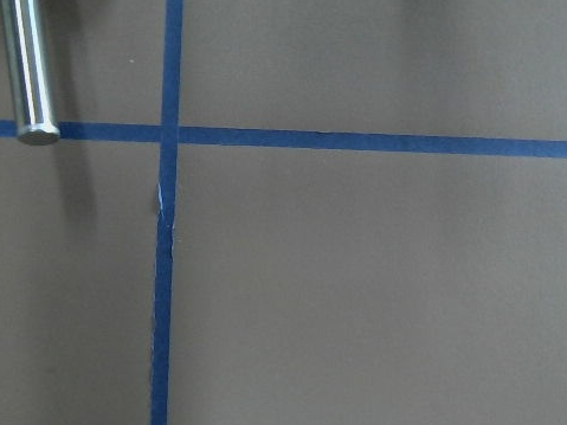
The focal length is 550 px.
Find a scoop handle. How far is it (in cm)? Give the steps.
Location: (27, 56)
Opposite edges: (9, 63), (46, 58)
Span in the image = sqrt((46 - 9)**2 + (63 - 58)**2) = 37 px
Real span ~ 1.7 cm
Distance = focal length * real span / span in the image = 550 * 1.7 / 37 = 25.3 cm
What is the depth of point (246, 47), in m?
0.324
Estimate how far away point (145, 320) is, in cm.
31.9
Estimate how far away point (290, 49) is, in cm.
32.5
